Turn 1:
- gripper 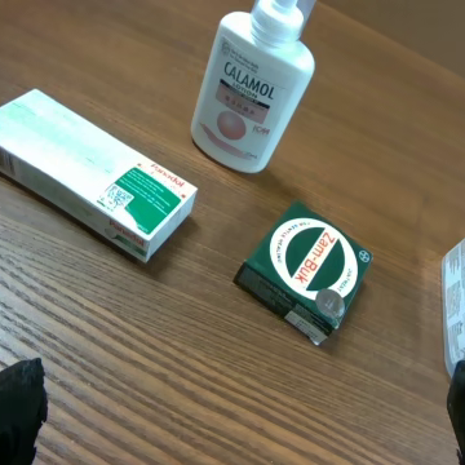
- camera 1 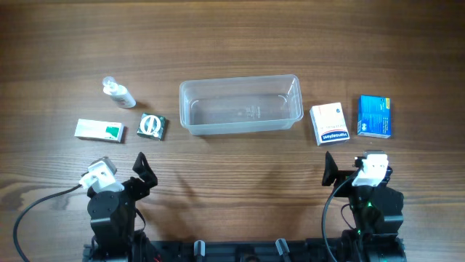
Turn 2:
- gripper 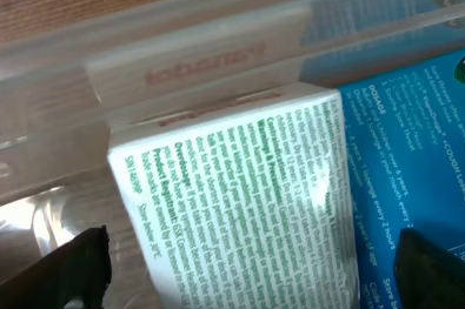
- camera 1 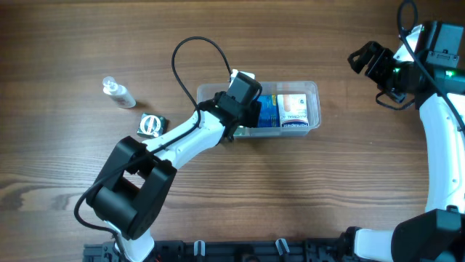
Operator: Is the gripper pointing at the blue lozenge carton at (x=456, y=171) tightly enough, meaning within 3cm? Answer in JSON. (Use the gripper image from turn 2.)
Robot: {"answer": false}
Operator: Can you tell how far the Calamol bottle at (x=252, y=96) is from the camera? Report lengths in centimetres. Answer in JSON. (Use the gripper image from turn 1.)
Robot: {"answer_cm": 25.6}
